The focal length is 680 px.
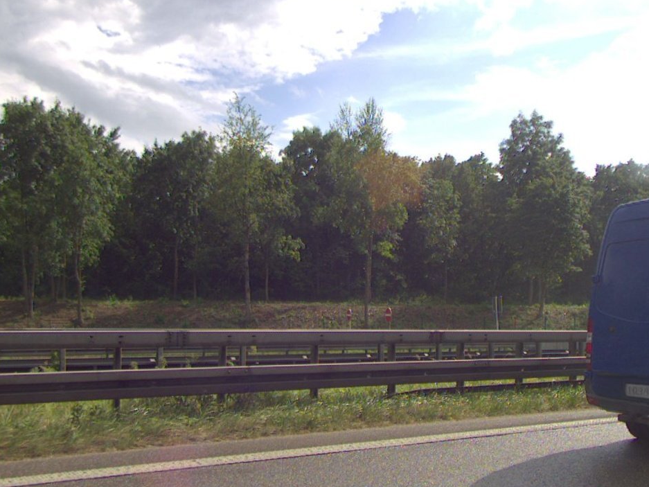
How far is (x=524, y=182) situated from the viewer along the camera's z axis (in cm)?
5841

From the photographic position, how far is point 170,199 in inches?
2578

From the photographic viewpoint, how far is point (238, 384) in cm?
807

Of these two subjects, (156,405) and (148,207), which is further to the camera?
(148,207)

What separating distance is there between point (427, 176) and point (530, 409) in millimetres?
66384

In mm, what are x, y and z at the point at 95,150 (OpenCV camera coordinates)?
(-17057, -6581, 51182)

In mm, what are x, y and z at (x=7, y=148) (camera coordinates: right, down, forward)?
(-22776, -6529, 49372)

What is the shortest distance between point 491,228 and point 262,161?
2681cm

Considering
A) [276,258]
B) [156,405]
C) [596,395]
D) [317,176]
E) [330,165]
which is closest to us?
[596,395]

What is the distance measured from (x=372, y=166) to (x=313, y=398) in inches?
1722

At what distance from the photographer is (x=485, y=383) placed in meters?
10.5

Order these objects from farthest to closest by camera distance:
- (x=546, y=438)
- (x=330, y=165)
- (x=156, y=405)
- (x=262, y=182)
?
(x=262, y=182) > (x=330, y=165) > (x=156, y=405) > (x=546, y=438)

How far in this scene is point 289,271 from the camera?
6707cm

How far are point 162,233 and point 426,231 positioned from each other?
86.9ft

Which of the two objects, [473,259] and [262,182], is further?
[473,259]

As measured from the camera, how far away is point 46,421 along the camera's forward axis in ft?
22.6

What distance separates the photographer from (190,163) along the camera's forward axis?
208ft

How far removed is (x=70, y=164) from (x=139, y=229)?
1861 centimetres

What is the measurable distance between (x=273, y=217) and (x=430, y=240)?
18.6 metres

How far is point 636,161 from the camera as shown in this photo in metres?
81.2

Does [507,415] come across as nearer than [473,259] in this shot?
Yes

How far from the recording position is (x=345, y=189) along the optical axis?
50820 millimetres

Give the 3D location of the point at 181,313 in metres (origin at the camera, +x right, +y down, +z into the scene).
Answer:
(-11.43, 5.35, 53.93)
